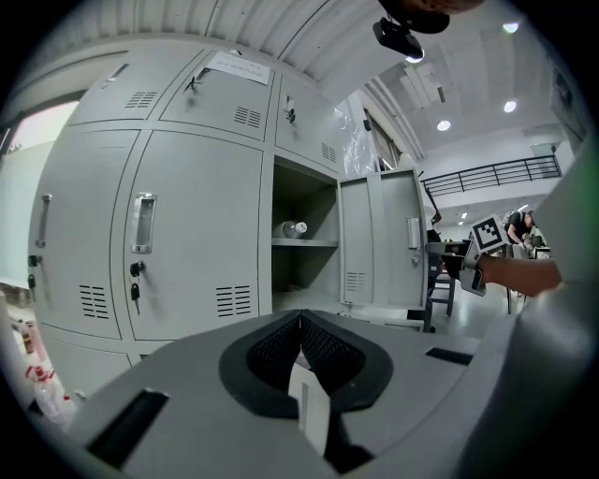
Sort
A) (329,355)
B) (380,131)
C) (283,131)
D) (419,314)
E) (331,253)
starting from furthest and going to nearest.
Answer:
(380,131), (419,314), (331,253), (283,131), (329,355)

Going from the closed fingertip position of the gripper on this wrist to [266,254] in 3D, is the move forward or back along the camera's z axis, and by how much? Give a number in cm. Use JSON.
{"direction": "forward", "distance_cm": 19.4}

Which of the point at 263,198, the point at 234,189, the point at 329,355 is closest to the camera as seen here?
the point at 329,355

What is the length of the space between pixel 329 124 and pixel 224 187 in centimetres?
51.9

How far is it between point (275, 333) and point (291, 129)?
0.496 m

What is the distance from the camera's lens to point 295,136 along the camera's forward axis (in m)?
0.374

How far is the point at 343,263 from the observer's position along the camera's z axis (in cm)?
44.9

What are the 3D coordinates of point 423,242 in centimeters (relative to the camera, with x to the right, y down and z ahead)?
(35.1, 0.5, 32.1)

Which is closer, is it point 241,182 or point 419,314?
point 241,182

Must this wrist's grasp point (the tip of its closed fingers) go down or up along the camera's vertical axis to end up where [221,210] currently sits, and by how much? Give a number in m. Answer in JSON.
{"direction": "up", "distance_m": 0.115}

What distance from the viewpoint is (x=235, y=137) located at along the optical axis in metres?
0.274

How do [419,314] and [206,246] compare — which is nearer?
[206,246]

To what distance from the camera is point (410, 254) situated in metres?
0.342

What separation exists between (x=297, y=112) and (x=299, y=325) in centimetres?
58.5

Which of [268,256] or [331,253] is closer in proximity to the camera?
[268,256]

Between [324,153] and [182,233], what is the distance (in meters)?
0.474

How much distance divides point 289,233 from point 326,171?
0.238 metres

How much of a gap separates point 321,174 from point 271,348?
0.461m

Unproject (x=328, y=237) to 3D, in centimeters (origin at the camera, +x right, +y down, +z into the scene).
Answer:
(12.2, -1.5, 55.6)

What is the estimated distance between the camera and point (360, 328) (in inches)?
2.93

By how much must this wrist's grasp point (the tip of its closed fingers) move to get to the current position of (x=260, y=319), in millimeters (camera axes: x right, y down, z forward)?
(-35, 2, -19)

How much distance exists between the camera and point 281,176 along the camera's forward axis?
43.0cm

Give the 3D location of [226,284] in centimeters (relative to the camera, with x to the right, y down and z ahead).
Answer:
(-14.0, 8.6, 25.3)

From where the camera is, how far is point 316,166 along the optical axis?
1.351 ft

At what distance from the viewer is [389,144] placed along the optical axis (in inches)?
149.62

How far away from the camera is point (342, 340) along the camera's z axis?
0.065 meters

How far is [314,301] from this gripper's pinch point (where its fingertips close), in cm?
39.1
